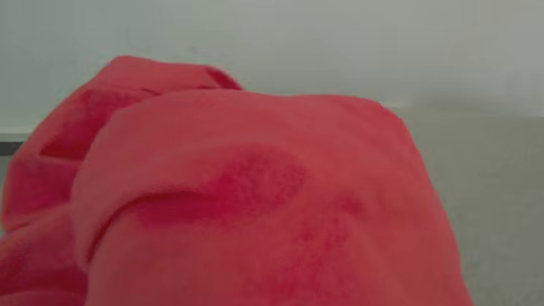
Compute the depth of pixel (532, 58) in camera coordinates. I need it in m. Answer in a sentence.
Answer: From the lens, pixel (532, 58) is about 0.534m away.
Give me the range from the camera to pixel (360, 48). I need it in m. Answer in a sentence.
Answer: Pixel (360, 48) has a depth from the camera of 0.496m.
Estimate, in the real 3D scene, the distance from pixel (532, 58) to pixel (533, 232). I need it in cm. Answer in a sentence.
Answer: The 3D distance between pixel (532, 58) and pixel (533, 232) comes to 49.4cm.
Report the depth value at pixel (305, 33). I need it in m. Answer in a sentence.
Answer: The camera sees pixel (305, 33) at a depth of 0.470m.
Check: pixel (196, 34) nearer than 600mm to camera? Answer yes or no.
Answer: Yes.
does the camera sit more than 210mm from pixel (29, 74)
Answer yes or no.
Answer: Yes.
